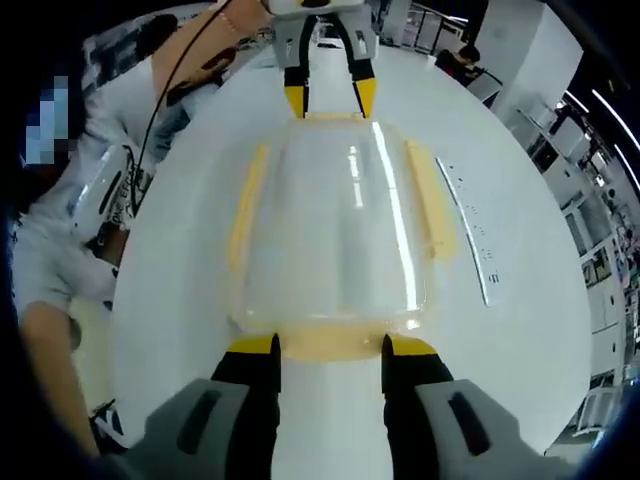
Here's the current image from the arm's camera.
For the spot at pixel (241, 92) versus the spot at pixel (196, 332), the deeper object is the spot at pixel (241, 92).
The image puts the spot at pixel (390, 74) at a depth of 628mm.
Comparing the spot at pixel (180, 385) and the spot at pixel (461, 188), the smaller distance from the camera belongs to the spot at pixel (180, 385).
In this image, the depth of the spot at pixel (209, 155) is roughly 321mm.
In camera coordinates, the spot at pixel (460, 204) has a depth of 325mm.
The direct distance between the spot at pixel (196, 332) and the spot at pixel (209, 155) works out to 302mm.
The 3D distance between the spot at pixel (180, 385) and the spot at pixel (241, 92) comes to 650mm.
